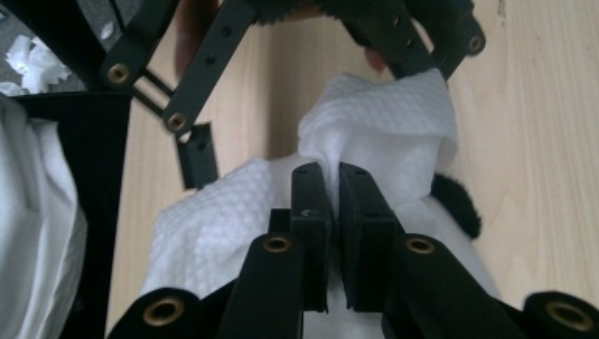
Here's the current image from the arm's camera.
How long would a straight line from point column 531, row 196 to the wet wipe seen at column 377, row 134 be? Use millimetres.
159
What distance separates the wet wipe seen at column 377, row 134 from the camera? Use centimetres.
11.3
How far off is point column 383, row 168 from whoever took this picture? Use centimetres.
12.1
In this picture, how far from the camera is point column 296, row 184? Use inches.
3.6
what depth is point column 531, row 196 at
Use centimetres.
21.3
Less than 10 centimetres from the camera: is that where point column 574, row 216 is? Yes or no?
No.
